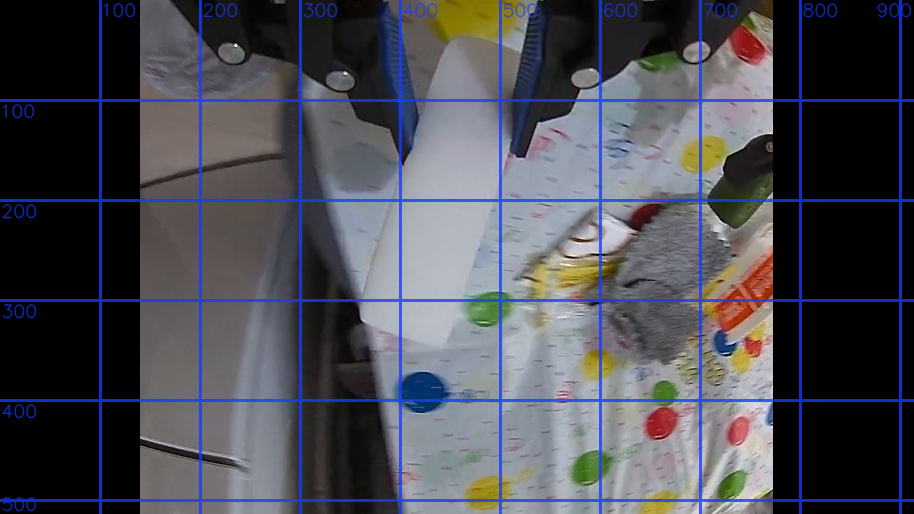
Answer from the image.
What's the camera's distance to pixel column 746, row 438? 34.2 centimetres
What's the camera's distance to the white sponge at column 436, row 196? 11.2 centimetres
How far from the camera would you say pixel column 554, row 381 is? 39.3 centimetres
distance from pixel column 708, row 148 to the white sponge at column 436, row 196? 26.8 centimetres
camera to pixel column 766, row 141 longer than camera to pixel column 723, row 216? No
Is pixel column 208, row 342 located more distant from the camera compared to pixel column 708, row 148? Yes
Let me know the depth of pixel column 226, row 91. 34.1 centimetres
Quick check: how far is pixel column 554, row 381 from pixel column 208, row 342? 44.9 centimetres
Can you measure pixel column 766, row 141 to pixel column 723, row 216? 5.8 centimetres
